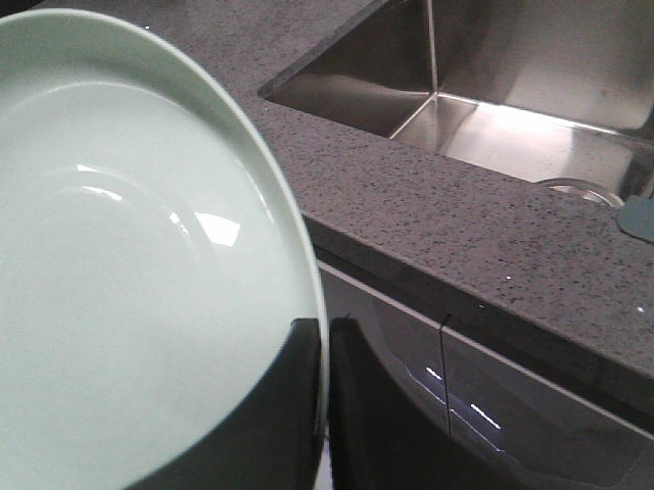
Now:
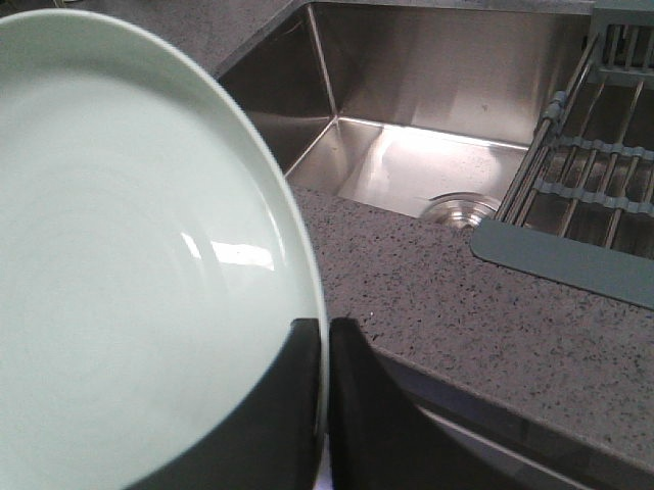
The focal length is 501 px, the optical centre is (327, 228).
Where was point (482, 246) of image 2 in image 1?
[630, 222]
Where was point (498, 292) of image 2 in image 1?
[648, 268]
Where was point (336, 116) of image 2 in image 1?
[436, 93]
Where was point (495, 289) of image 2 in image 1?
[645, 265]
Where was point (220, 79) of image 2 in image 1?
[335, 43]
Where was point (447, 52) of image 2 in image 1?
[569, 31]
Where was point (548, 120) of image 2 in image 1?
out of view
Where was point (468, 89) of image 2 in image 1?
[587, 72]
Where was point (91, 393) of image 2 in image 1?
moved
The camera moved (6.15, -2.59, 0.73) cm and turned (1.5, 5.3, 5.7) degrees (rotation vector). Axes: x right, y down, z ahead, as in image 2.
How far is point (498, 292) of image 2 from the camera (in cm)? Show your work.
Same point in image 1: (648, 268)
Lens distortion: small
With the camera's turn undone = (648, 268) rotated by (-1.5, -5.3, -5.7) degrees = (589, 251)
Shift in x = 589 - 498 = 91 px
Pixels from centre = 589 - 327 = 262 px
Depth = (focal length * move right - pixels from centre * move ahead) / shift = (501 * 6.15 - 262 * 0.73) / 91 = (3081.15 - 191.26) / 91 = 2889.89 / 91 = 31.8 cm
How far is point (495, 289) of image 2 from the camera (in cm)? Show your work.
Same point in image 1: (645, 265)
Lens distortion: small
With the camera's turn undone = (645, 265) rotated by (-1.5, -5.3, -5.7) degrees = (586, 248)
Shift in x = 586 - 495 = 91 px
Pixels from centre = 586 - 327 = 259 px
Depth = (focal length * move right - pixels from centre * move ahead) / shift = (501 * 6.15 - 259 * 0.73) / 91 = (3081.15 - 189.07) / 91 = 2892.08 / 91 = 31.8 cm
